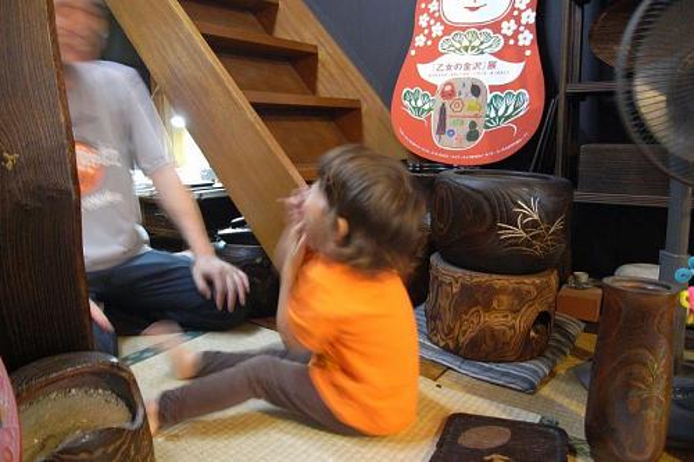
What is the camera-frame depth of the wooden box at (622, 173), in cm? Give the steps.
Edges: (577, 174), (668, 178)
True size across the view ≈ 29.4 cm
Size in the image = sqrt((668 - 577)^2 + (178 - 174)^2) = 91 px
Focal length ≈ 530 px
Depth = focal length * true size / size in the image = 530 * 29.4 / 91 = 171.2 cm
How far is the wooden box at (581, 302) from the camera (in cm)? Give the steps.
Edges: (556, 304), (600, 304)
True size across the view ≈ 15.7 cm
Size in the image = 600 - 556 = 44 px
Depth = focal length * true size / size in the image = 530 * 15.7 / 44 = 189.1 cm
